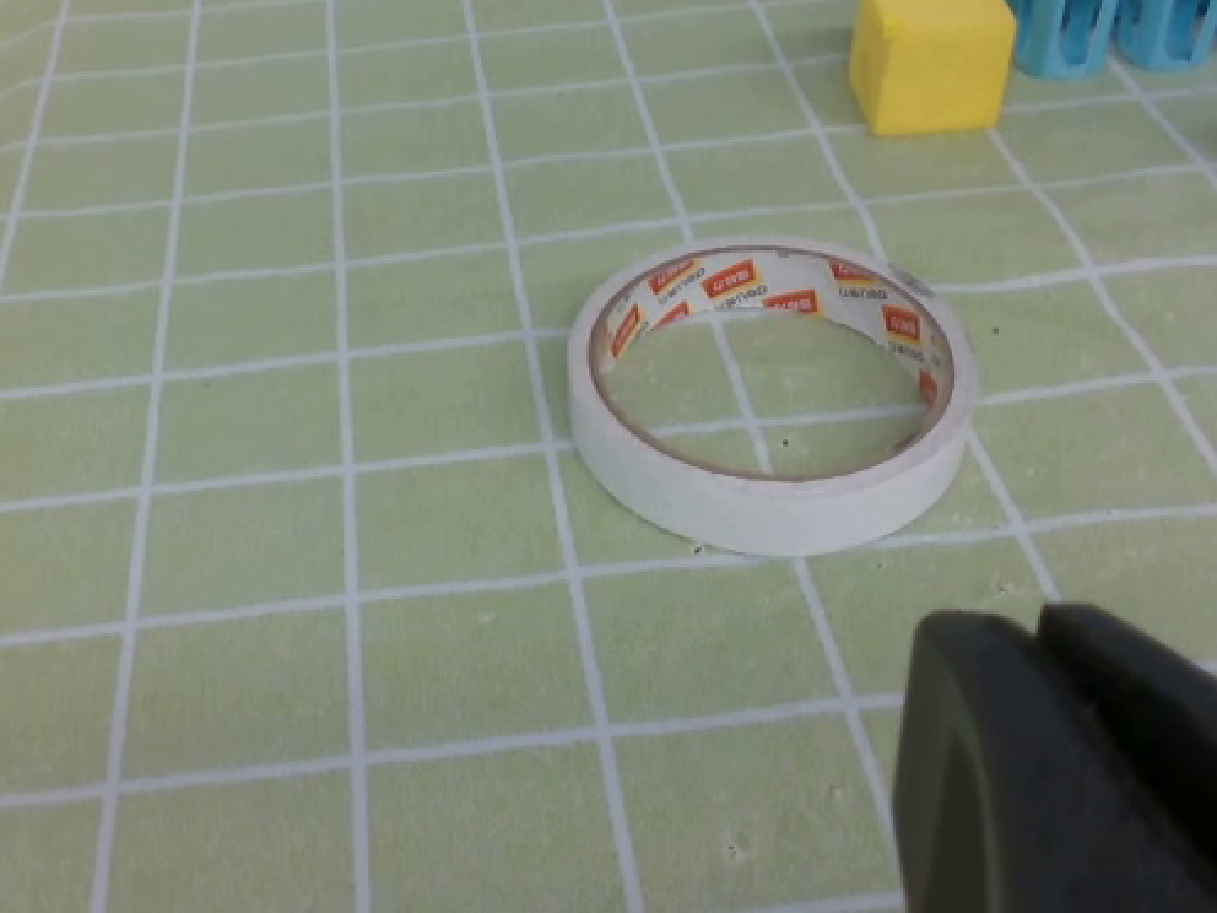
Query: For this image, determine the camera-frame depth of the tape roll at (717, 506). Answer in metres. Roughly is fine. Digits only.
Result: 0.34
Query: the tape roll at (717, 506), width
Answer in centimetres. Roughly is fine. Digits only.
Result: 9
